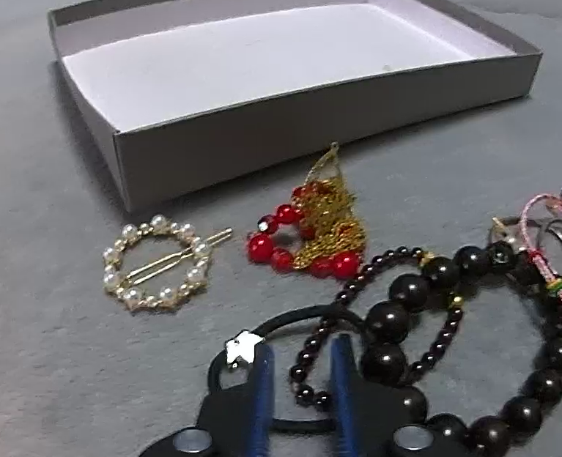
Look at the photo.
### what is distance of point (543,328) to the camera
approximately 14.8 centimeters

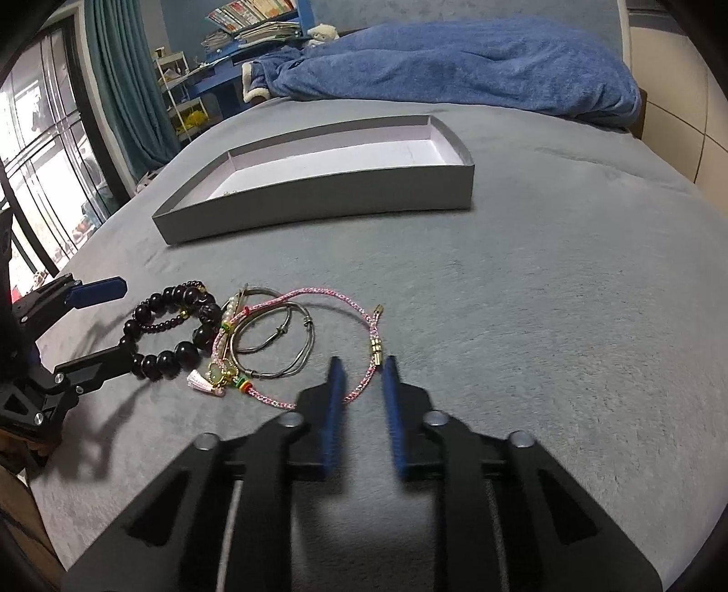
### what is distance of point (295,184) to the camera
approximately 18.6 centimeters

